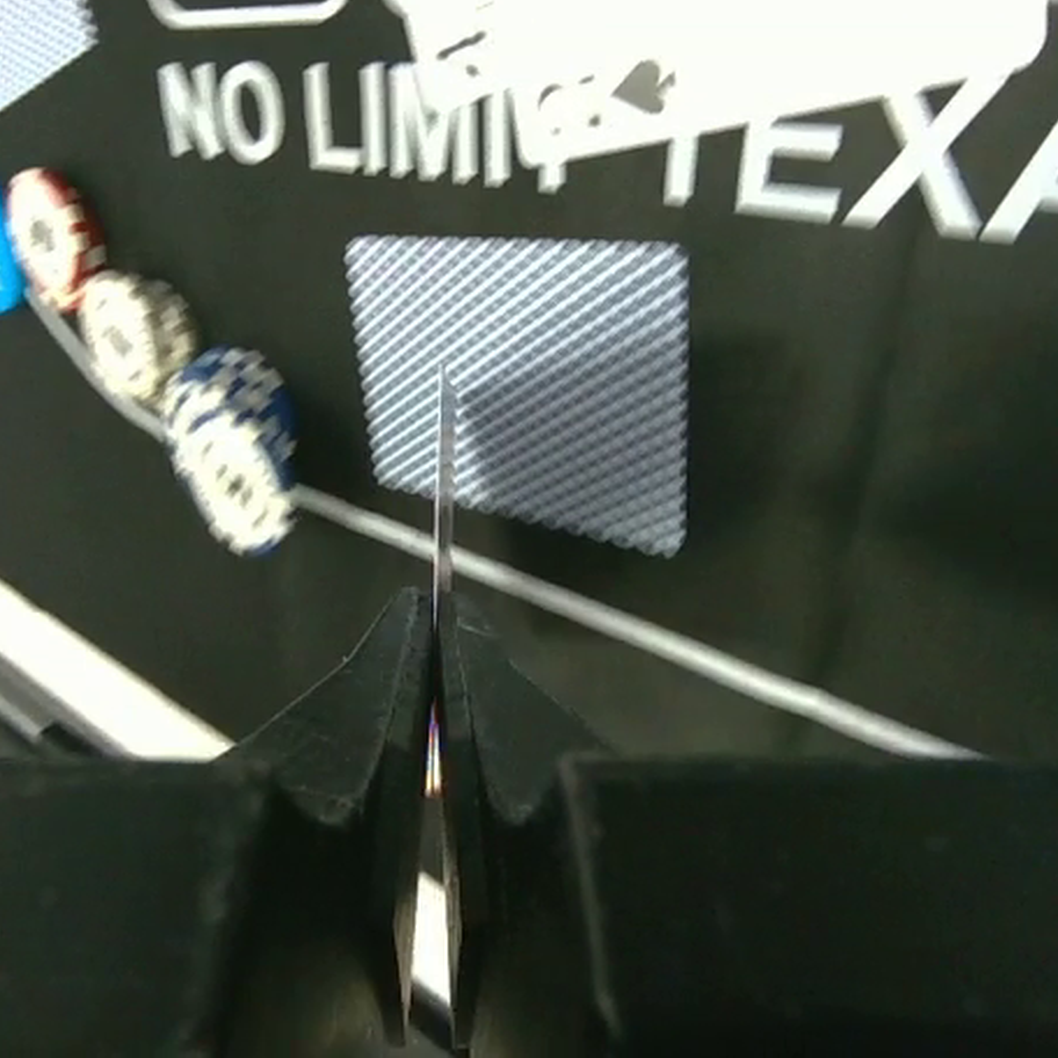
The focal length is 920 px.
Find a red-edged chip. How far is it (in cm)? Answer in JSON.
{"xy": [52, 223], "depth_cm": 28.7}
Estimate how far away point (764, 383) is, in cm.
16.5
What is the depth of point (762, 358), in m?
0.16
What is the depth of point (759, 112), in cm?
14.8
